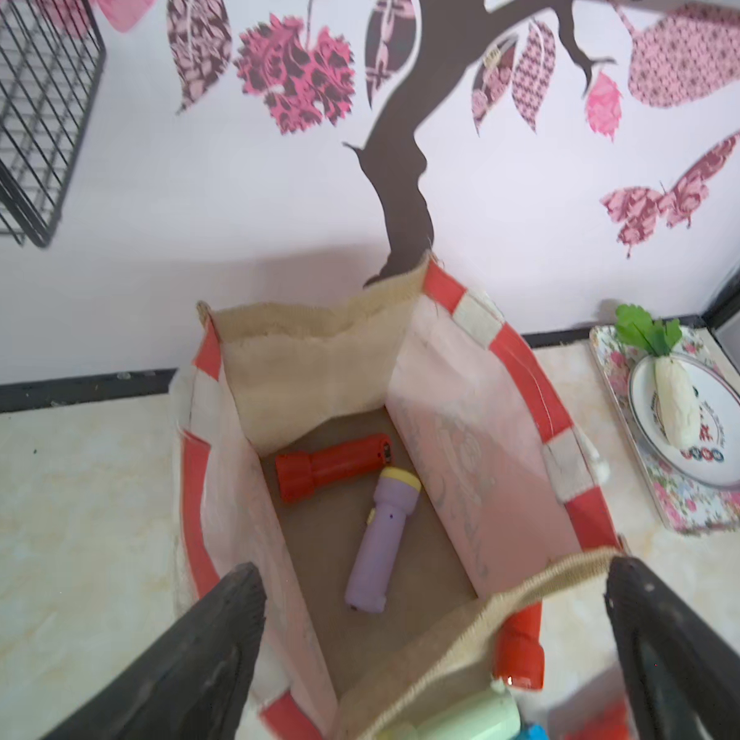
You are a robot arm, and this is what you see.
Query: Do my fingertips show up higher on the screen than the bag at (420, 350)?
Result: No.
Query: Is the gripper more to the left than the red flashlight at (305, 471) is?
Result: no
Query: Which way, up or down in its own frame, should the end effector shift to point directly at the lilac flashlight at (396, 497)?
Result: Go down.
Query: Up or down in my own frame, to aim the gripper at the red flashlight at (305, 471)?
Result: You'd move down.
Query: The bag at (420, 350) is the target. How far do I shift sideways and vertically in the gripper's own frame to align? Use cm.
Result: It's 1.0 cm left and 8.7 cm down.
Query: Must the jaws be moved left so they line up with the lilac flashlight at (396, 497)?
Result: yes
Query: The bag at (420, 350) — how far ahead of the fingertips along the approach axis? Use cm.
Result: 29.3 cm more.
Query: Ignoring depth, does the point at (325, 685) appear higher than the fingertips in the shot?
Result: No.
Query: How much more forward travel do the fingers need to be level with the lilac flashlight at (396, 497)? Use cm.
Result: 24.9 cm ahead.
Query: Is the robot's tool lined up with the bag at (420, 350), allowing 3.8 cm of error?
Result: no
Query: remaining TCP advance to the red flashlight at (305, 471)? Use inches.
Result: Roughly 9.9 in.
